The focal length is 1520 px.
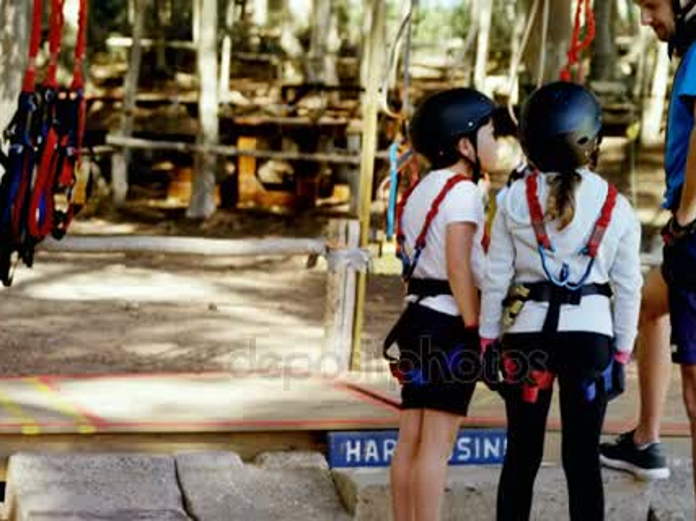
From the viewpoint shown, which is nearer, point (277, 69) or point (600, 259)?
point (600, 259)

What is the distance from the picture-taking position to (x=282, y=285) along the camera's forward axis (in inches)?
447

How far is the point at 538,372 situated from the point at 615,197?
0.47 metres

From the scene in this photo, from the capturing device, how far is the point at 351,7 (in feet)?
113

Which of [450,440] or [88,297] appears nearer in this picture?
[450,440]

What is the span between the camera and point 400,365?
391 centimetres

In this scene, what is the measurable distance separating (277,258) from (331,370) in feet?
23.4

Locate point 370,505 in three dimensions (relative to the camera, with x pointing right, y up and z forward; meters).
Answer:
(0.07, -0.71, 4.40)

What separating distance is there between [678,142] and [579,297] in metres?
0.54

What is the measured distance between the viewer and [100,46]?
2284 cm

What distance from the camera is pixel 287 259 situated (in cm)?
1263

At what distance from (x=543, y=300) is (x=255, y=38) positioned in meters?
21.6

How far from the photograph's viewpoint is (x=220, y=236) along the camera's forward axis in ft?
45.4

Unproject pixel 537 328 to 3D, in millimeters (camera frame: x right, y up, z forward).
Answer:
(459, -164, 3677)

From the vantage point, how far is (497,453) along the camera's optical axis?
186 inches

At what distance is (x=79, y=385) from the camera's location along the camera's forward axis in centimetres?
526

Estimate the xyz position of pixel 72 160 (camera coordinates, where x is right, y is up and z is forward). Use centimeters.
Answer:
(-90, 33, 502)

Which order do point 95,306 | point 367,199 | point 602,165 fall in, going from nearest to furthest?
point 367,199
point 95,306
point 602,165

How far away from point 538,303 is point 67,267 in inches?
320

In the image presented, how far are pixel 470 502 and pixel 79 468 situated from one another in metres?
1.15

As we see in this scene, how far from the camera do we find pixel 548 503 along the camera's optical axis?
4533 millimetres

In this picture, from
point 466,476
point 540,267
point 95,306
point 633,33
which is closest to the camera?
point 540,267

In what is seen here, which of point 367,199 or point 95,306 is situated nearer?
point 367,199
